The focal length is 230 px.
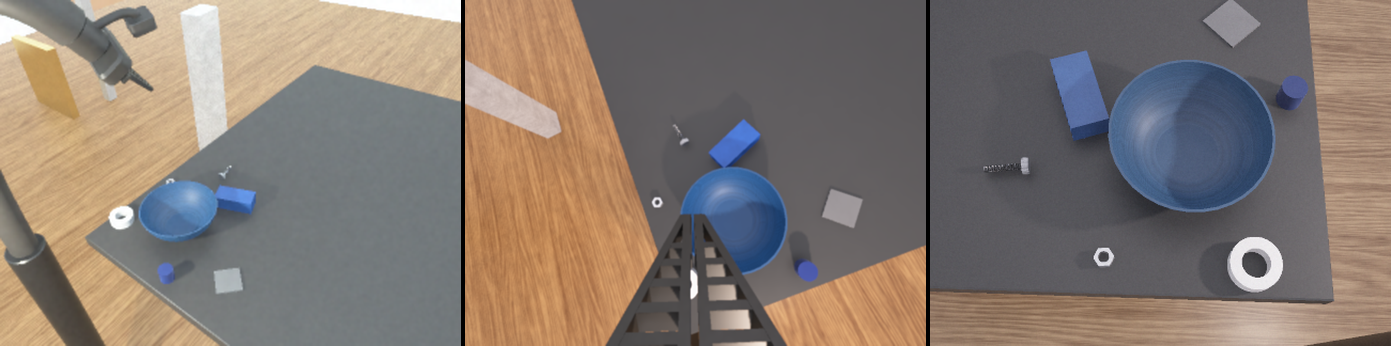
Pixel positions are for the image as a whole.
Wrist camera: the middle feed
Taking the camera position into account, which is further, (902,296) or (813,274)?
(902,296)

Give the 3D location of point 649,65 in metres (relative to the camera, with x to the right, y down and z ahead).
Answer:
(-0.112, -0.259, 0.565)

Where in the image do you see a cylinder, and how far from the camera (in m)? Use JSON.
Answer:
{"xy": [805, 269], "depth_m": 0.392}

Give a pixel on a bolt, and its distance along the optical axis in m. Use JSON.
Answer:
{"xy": [681, 137], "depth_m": 0.498}

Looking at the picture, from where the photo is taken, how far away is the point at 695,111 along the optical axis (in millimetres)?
518

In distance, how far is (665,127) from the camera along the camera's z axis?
20.66 inches

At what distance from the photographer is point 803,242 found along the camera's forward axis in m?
0.428

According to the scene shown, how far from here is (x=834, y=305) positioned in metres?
1.190

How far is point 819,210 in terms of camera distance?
0.433 metres

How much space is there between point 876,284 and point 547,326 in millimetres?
1886

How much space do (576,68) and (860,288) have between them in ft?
7.597

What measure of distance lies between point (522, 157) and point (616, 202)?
0.846m

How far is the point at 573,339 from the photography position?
140.7 cm

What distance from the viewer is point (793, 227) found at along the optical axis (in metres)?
0.436

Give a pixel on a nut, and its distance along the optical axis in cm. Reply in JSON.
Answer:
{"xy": [655, 200], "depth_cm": 48.8}

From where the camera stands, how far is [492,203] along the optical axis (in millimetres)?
1707

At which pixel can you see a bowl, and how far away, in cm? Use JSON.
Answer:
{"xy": [740, 214], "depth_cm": 45.4}

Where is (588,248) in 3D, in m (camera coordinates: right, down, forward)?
(-0.682, 0.480, 1.499)

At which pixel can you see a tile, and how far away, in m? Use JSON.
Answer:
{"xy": [841, 208], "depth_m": 0.423}

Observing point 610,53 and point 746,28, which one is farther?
point 610,53

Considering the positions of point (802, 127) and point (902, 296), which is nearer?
point (802, 127)

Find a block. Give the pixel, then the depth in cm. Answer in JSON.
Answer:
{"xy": [734, 144], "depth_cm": 45.3}

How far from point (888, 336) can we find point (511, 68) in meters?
3.050
